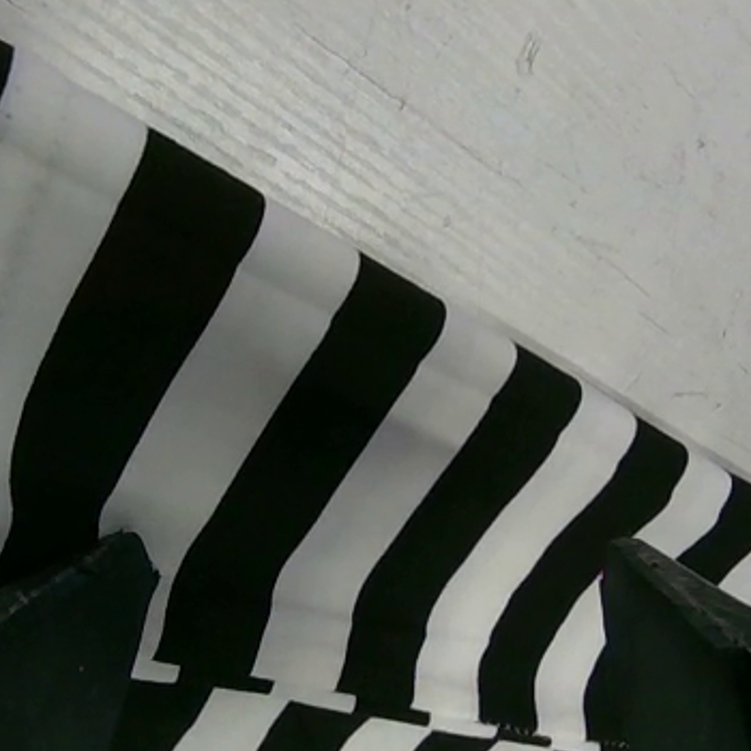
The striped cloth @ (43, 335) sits 64 millimeters from the gripper's fingertips.
